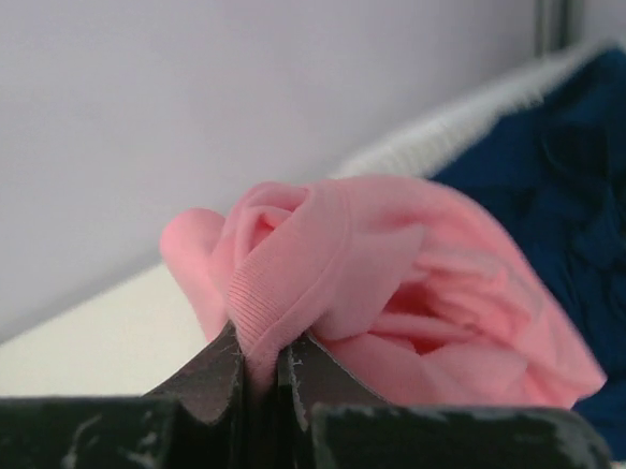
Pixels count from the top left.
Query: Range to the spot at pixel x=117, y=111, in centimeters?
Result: 39.7 cm
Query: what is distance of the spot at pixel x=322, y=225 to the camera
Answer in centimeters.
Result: 12.1 cm
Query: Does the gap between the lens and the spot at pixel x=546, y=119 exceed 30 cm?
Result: yes
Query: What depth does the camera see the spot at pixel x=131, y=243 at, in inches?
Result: 22.2 in
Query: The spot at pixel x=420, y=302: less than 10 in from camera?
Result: yes
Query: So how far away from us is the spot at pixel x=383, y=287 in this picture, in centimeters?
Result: 14.4 cm
